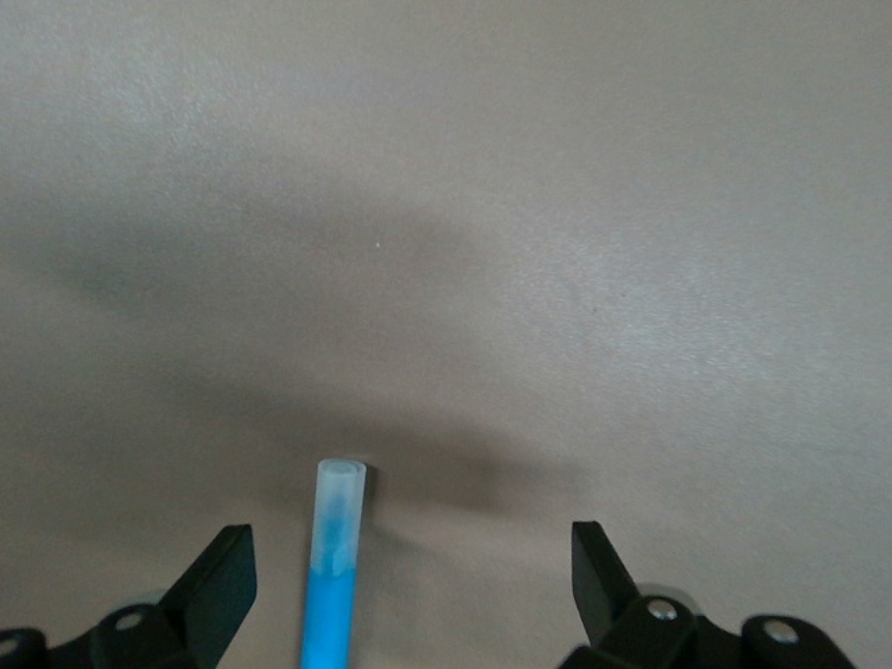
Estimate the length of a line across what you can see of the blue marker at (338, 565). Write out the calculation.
True size ≈ 1.4 cm
Endpoints: (311, 563), (354, 567)
Apparent size = √((354 - 311)² + (567 - 563)²) = 43 px
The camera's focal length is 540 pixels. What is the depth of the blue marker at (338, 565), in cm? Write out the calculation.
Distance from the camera = focal length × true size / apparent size = 540 × 1.4 / 43 = 17.6 cm
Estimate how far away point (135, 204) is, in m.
0.164
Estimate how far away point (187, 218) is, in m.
0.165
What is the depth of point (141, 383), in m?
0.171
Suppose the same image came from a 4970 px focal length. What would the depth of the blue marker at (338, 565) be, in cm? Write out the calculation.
Distance from the camera = focal length × true size / apparent size = 4970 × 1.4 / 43 = 161.8 cm
